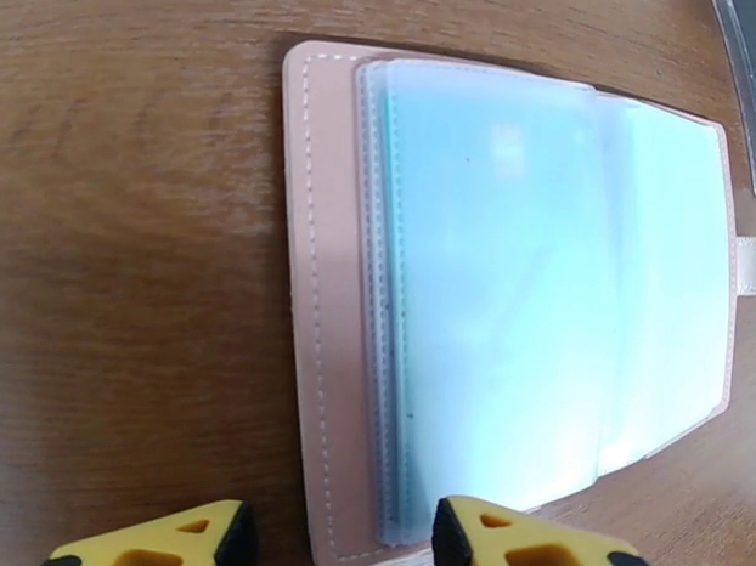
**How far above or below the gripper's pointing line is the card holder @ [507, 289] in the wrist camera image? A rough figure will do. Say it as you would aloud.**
Up three centimetres

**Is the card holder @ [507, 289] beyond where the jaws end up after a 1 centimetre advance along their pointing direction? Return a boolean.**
True

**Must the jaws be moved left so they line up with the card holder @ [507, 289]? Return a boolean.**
False

